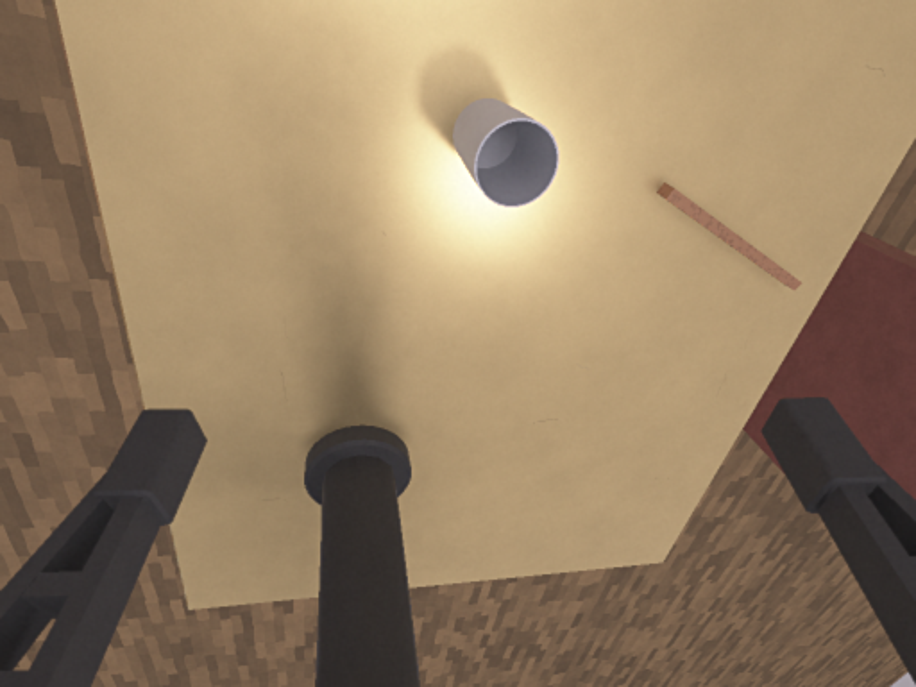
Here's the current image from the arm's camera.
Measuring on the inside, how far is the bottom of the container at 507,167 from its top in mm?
65 millimeters
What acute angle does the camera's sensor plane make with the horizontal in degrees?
36 degrees
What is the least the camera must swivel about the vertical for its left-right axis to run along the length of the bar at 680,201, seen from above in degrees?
32 degrees
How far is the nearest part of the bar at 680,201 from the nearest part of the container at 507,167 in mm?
111 millimeters
